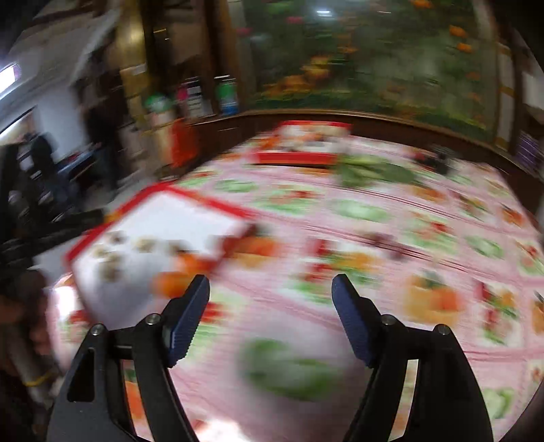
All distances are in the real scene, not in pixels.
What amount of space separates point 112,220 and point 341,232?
1.324ft

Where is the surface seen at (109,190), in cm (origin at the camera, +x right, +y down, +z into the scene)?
(-259.8, -54.3, 264.9)

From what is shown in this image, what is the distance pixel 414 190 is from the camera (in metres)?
0.323

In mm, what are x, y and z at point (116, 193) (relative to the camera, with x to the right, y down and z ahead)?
(-2255, -448, 2465)

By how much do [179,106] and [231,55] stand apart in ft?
2.312

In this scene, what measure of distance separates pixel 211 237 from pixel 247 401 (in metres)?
0.214

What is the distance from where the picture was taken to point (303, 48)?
37.31 inches

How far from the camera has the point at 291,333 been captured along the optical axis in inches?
6.80

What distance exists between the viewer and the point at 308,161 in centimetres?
42.1

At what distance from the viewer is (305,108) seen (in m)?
1.184

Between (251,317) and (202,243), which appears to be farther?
(202,243)

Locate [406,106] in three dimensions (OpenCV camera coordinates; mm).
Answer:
(806, -689, 889)

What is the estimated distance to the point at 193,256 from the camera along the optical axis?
0.228 m

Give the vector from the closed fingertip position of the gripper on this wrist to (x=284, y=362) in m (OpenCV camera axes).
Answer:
(0.012, 0.082, 0.022)

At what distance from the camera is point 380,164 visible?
407mm

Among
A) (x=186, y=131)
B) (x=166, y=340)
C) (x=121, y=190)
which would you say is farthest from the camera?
(x=121, y=190)

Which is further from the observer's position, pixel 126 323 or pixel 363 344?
pixel 126 323

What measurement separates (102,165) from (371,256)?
3.993 meters

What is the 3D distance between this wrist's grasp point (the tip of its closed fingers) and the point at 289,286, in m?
0.093

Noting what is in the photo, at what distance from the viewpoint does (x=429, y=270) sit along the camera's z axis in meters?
0.194

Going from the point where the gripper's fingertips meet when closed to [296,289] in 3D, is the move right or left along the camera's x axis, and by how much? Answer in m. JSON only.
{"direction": "right", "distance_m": 0.027}

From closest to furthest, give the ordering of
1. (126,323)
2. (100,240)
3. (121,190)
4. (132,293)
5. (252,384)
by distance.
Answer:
(252,384)
(126,323)
(132,293)
(100,240)
(121,190)

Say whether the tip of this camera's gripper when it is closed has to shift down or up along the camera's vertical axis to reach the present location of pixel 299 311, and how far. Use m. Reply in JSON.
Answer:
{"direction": "down", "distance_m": 0.048}

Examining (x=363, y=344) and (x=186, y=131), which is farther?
(x=186, y=131)

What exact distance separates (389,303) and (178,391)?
22.0cm

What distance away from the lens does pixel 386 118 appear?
93.2cm

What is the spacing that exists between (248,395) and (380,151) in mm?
571
